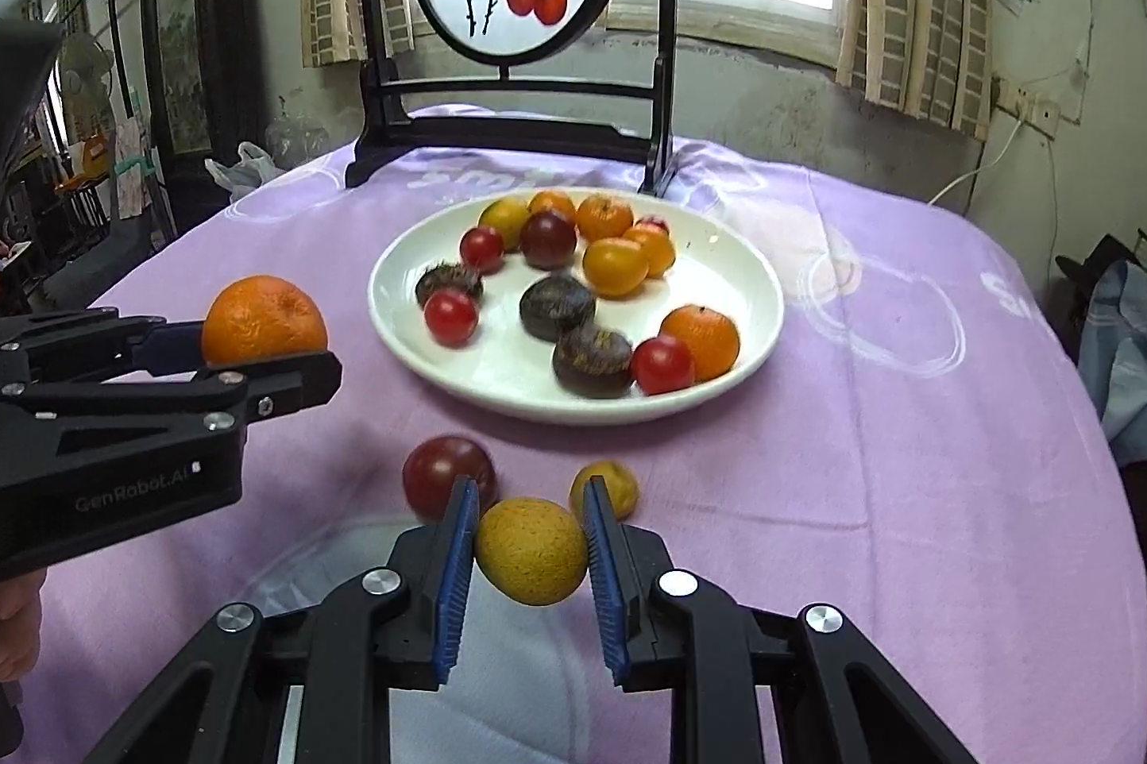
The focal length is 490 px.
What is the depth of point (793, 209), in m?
0.400
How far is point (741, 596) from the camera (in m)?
0.168
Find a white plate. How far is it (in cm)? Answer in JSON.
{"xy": [503, 372], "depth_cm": 26.2}
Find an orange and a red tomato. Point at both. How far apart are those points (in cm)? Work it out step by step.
Orange: pixel (260, 315), depth ~ 13.9 cm
Red tomato: pixel (662, 365), depth ~ 21.7 cm
Difference in the image plane ~ 14.7 cm
Depth difference = 21.7 - 13.9 = 7.8 cm
Distance = sqrt(difference in the image plane**2 + depth difference**2) = sqrt(14.7**2 + 7.8**2) = 16.6 cm
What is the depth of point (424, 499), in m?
0.184
